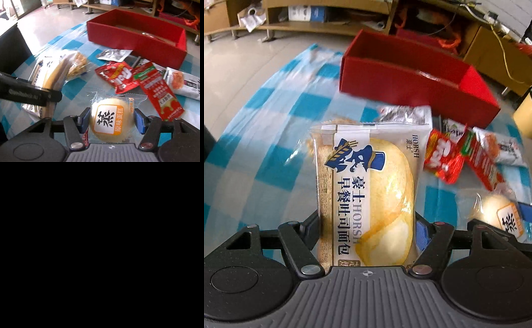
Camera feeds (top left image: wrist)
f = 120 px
Prompt: What's the depth of the red snack packet at pixel (120, 77) in this frame? Reply in plain English.
Response: The red snack packet at pixel (120, 77) has a depth from the camera of 0.256 metres.

Prompt: What's the depth of the long red sachet at pixel (158, 90) in this frame? Reply in plain English.
Response: The long red sachet at pixel (158, 90) has a depth from the camera of 0.215 metres.

Prompt: What's the depth of the round steamed cake at pixel (110, 122) in this frame? Reply in plain English.
Response: The round steamed cake at pixel (110, 122) has a depth from the camera of 0.111 metres.

